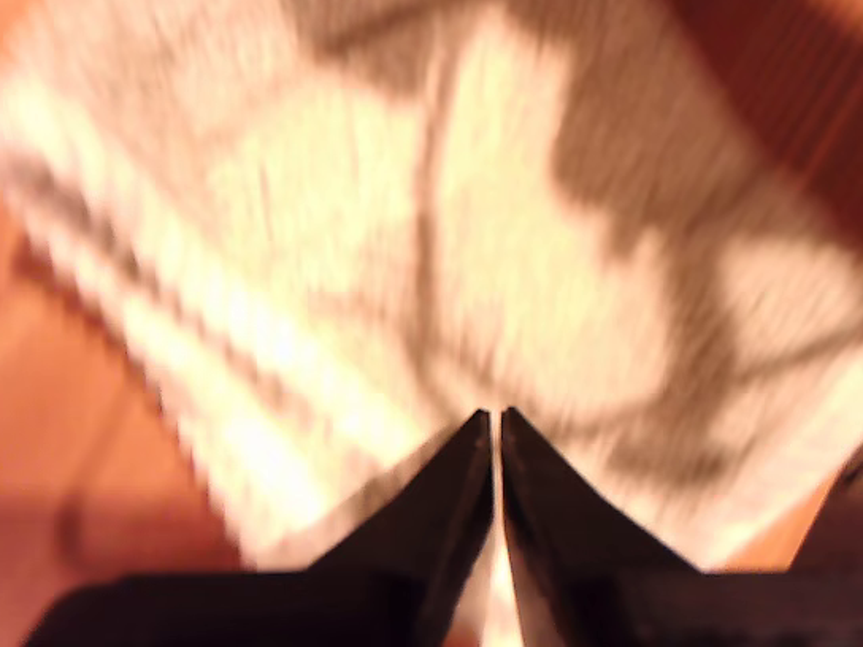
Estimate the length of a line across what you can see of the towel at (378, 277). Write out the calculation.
Actual size: about 15.6 cm
Endpoints: (170, 419), (700, 59)
Size in pixels = sqrt((700 - 170)^2 + (419 - 59)^2) = 641 px
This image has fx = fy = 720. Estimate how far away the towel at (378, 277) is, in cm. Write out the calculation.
Distance = focal length * actual size / size in pixels = 720 * 15.6 / 641 = 17.5 cm
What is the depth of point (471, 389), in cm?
16.5
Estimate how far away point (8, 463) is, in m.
0.143
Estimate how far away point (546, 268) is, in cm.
17.3
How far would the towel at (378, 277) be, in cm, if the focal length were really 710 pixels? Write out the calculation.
Distance = focal length * actual size / size in pixels = 710 * 15.6 / 641 = 17.3 cm
